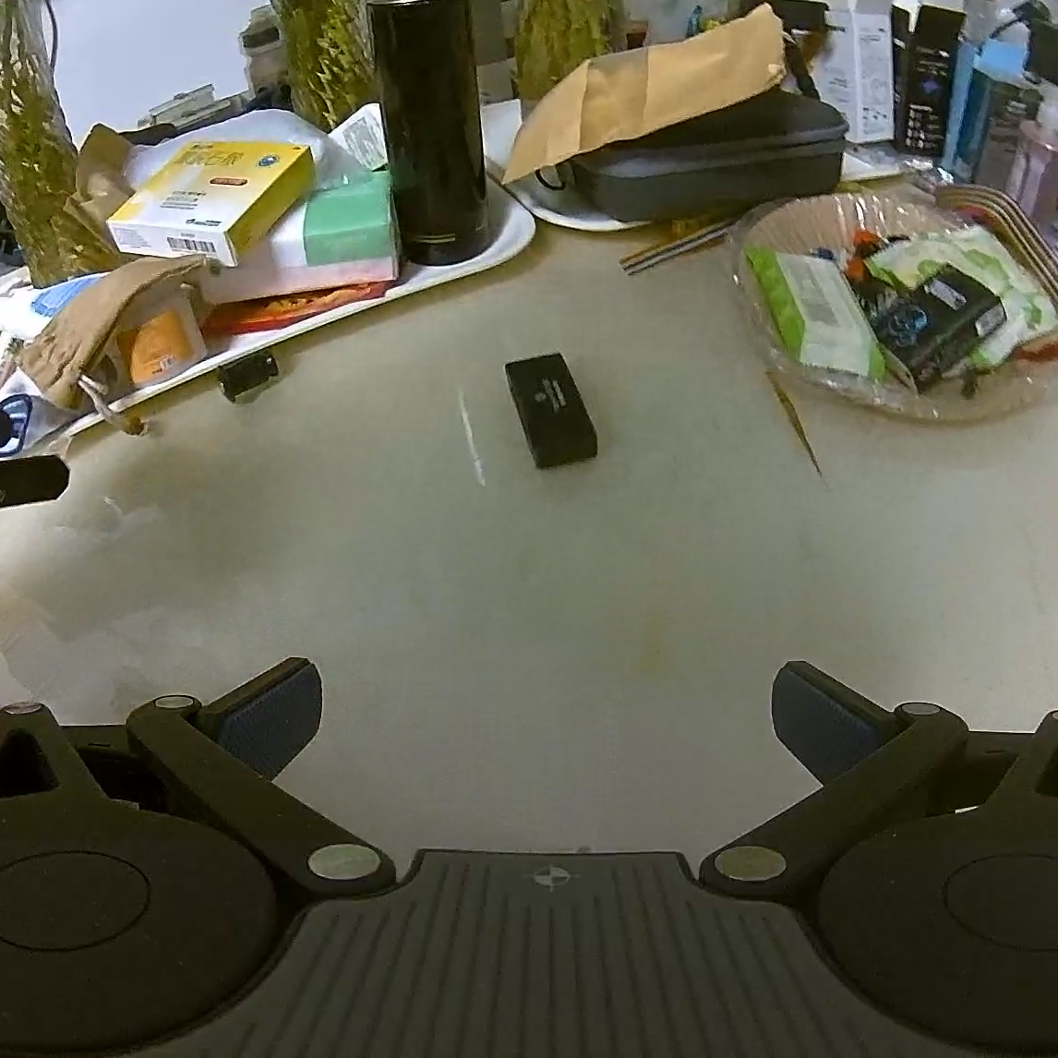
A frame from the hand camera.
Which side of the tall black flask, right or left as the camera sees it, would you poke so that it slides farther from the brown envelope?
Right.

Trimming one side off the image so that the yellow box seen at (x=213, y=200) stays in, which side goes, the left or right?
Right.

